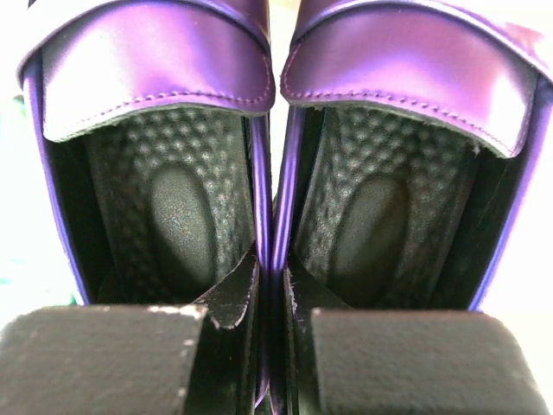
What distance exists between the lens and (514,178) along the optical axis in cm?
10.6

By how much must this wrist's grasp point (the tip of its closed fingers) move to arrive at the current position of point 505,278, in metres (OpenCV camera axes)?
(0.211, 0.047, 0.156)

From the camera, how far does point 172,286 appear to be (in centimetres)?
14.7

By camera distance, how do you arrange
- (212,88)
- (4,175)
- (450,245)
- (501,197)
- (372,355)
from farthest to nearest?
(4,175), (450,245), (501,197), (212,88), (372,355)

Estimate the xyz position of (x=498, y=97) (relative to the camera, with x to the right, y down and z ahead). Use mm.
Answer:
(60, -30, 91)

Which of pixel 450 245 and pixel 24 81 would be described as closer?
pixel 24 81

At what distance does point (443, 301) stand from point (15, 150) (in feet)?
1.014

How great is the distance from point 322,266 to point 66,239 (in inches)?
3.71

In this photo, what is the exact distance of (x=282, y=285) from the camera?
0.112 meters

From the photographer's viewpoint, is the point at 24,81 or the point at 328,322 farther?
the point at 24,81

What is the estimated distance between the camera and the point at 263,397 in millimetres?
113

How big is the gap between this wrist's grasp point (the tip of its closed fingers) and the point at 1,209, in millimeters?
245

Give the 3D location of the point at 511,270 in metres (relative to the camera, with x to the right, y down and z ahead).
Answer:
(0.211, 0.057, 0.301)

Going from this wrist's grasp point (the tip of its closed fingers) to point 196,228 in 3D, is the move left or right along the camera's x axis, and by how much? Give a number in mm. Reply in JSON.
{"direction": "left", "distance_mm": 30}

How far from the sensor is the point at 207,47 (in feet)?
0.293

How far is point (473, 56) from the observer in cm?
8.8

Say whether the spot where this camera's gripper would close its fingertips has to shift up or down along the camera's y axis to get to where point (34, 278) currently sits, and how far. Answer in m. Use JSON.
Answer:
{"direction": "down", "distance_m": 0.041}

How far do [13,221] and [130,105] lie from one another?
25.6 cm

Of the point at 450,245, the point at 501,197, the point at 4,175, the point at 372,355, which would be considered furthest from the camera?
the point at 4,175

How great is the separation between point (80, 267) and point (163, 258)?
3.2 centimetres

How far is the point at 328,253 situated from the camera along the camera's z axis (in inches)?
5.46

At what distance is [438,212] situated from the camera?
13.4 cm

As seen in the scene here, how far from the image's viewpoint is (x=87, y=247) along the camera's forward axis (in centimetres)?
12.4

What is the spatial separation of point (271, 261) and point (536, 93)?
9.3 cm

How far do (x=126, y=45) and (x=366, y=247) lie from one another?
0.108 m

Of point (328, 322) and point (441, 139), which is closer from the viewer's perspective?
point (328, 322)

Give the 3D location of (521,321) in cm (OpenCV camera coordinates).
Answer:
(23.4, 11.0, 32.1)
